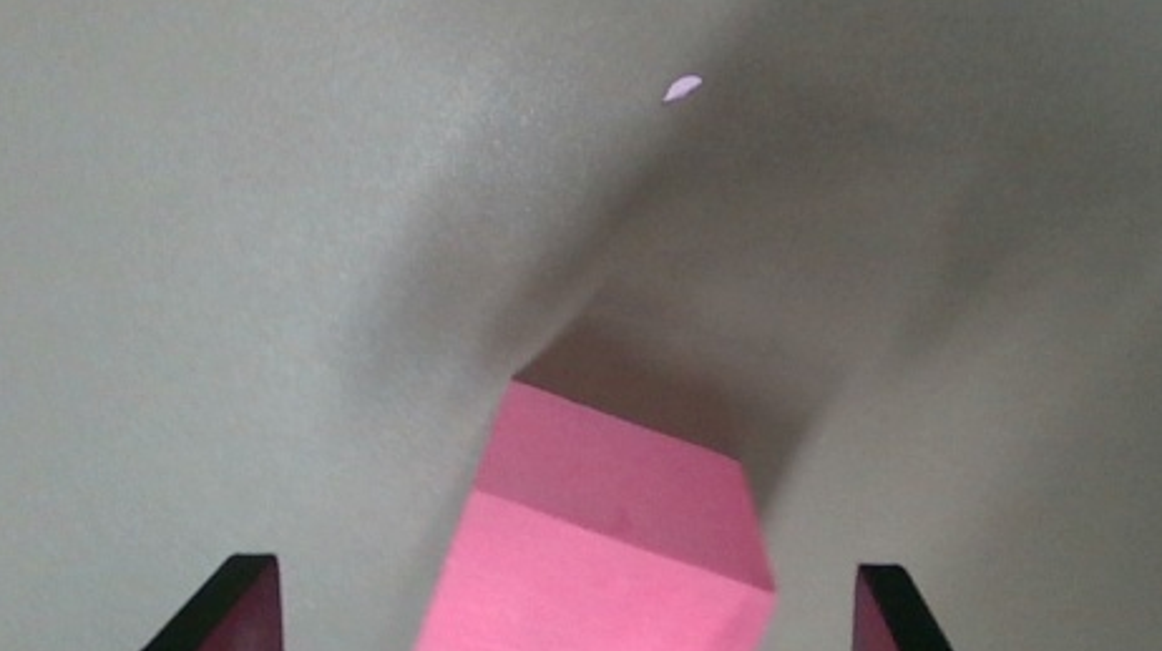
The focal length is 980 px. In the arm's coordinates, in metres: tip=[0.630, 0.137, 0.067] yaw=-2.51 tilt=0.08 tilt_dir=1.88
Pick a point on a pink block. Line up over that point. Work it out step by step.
Pink block: at (602, 604)
Where the gripper would land: (574, 574)
Gap right in the picture ≈ 0.005 m
Gap up in the picture ≈ -0.006 m
Picture right, in the arm's axes = (cos(yaw), sin(yaw)) = (cos(-2.51), sin(-2.51)) = (-0.807, -0.590)
Picture up, in the arm's axes = (-sin(yaw), cos(yaw)) = (0.590, -0.807)
Move = gap right × picture right + gap up × picture up = 0.005 × (-0.807, -0.590) + (-0.006) × (0.590, -0.807) = (-0.008, 0.002) m
Goal = tip + move = (0.630, 0.137) + (-0.008, 0.002) = (0.622, 0.139) m
Distance to move = √((-0.008)² + 0.002²) = 0.008 m
Lined up before moving (within 0.02 m)? 0.008 < 0.02, so yes
